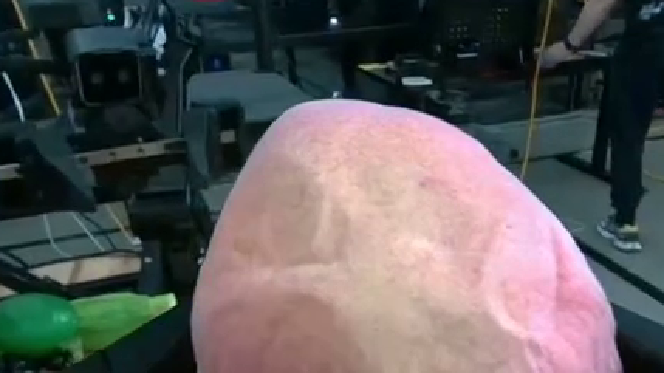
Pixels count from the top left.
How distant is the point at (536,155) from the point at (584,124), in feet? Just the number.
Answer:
2.5
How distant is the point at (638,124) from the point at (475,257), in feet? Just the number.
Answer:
7.9
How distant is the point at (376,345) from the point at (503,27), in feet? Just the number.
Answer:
7.9
